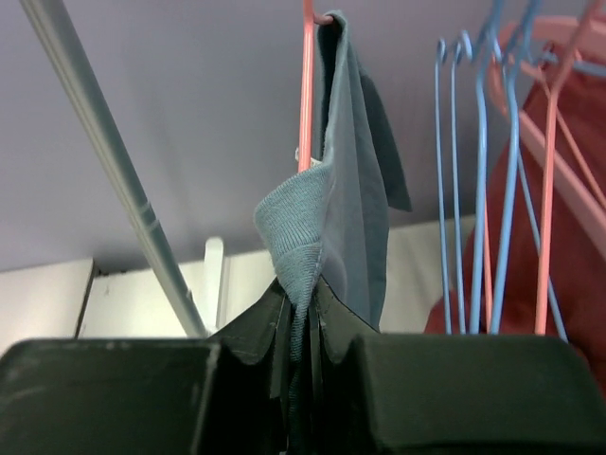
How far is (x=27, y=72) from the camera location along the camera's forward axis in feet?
1.301

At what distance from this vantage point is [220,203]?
578 mm

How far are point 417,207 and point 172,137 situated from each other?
416mm

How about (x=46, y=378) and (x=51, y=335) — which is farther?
(x=51, y=335)

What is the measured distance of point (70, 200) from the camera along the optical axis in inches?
20.82

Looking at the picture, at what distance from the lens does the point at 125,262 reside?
637mm

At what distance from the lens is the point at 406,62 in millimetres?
461

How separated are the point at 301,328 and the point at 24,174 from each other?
537 millimetres

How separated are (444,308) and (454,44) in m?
0.336

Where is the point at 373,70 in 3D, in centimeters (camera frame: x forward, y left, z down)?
(46.3, -9.2, -19.4)

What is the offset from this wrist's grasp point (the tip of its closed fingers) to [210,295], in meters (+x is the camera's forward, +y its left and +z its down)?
(0.400, 0.131, 0.081)

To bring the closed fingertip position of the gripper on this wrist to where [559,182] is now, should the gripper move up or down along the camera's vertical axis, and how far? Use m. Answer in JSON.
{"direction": "up", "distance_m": 0.055}

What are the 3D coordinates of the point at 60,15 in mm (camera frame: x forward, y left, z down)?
(198, 128, -113)

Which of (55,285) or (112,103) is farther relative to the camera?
(55,285)

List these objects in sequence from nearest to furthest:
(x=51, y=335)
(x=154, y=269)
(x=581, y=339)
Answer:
(x=154, y=269) < (x=581, y=339) < (x=51, y=335)

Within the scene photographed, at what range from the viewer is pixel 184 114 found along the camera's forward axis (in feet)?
1.519

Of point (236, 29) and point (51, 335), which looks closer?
point (236, 29)

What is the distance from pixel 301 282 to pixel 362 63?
412 mm

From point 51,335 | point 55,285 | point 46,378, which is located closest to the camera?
point 46,378

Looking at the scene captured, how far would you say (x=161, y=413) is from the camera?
31mm

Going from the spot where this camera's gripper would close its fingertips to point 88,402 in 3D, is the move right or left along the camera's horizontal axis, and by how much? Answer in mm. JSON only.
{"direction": "left", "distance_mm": 18}

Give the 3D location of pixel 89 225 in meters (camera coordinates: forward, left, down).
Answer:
(0.569, 0.323, -0.001)

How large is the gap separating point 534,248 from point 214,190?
42.5cm

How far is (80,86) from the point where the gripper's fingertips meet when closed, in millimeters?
182

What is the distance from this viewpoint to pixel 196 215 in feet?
1.930

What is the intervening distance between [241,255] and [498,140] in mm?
441

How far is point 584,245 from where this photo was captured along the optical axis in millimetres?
343
